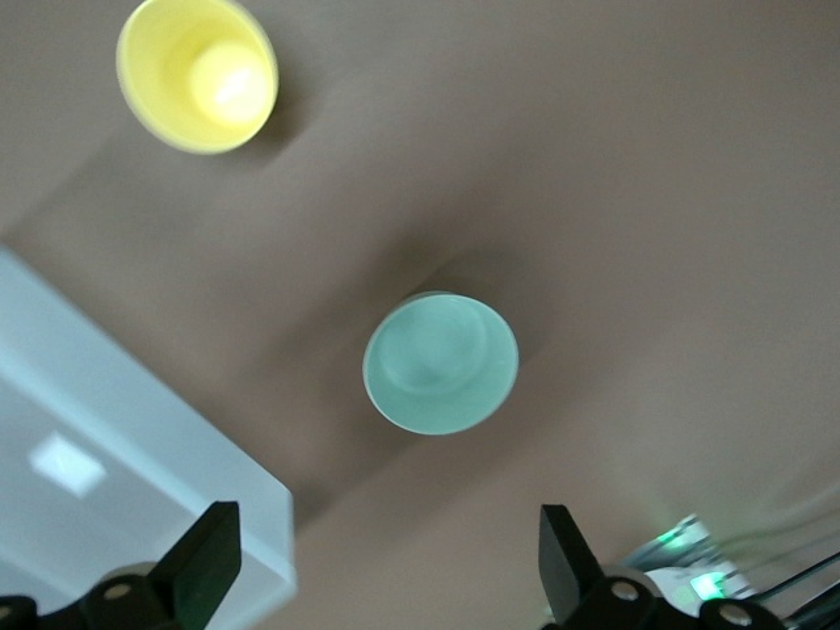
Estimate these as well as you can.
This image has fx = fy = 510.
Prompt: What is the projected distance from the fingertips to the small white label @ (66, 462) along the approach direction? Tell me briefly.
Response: 249 millimeters or so.

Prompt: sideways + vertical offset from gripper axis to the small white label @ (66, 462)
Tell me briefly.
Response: You'd move 288 millimeters to the left and 78 millimeters down.

